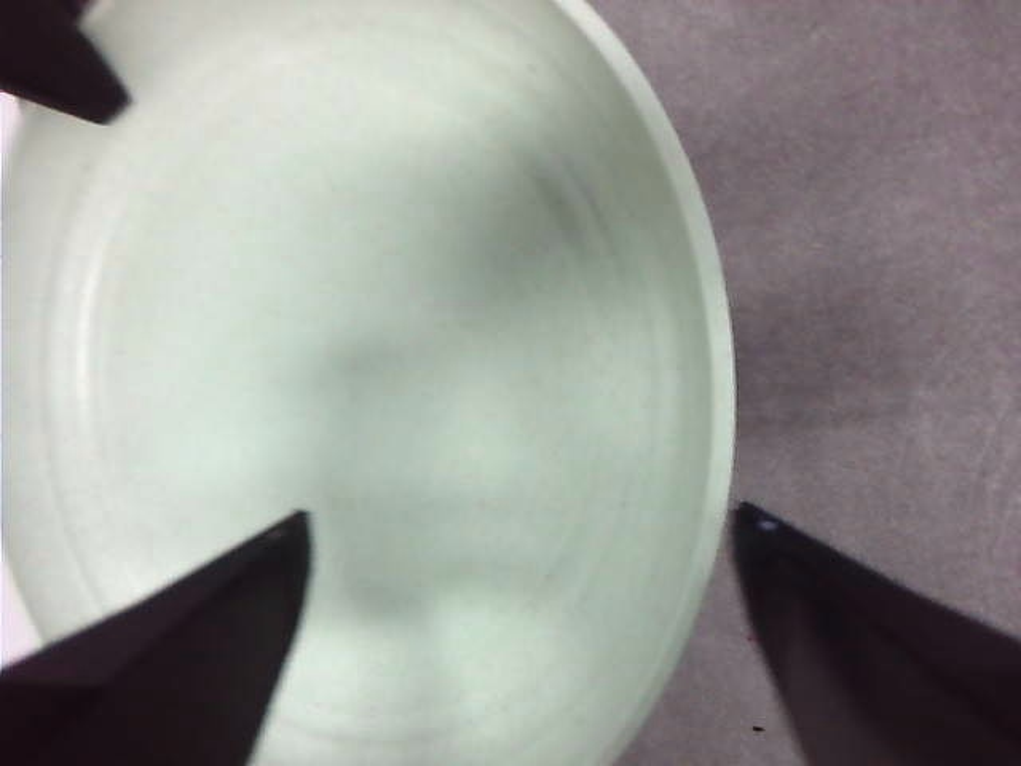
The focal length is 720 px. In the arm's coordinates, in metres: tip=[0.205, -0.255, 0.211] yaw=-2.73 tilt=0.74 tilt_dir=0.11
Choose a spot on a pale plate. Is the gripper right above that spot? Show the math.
Pale plate: pixel (377, 275)
Spot straight below the gripper: (635, 484)
Error right in the picture ≈ -0.070 m
Error up in the picture ≈ 0.046 m
Picture right, in the arm's axes = (cos(yaw), sin(yaw)) = (cos(-2.73), sin(-2.73)) = (-0.916, -0.400)
Picture up, in the arm's axes = (-sin(yaw), cos(yaw)) = (0.400, -0.916)
Move = error right · picture right + error up · picture up = -0.070 · (-0.916, -0.400) + 0.046 · (0.400, -0.916) = (0.083, -0.014) m
Target = tip + move = (0.205, -0.255) + (0.083, -0.014) = (0.288, -0.269) m
Distance to move = √(0.083² + (-0.014)²) = 0.084 m
Lined up (within 0.02 m)? 0.084 ≥ 0.02, so no
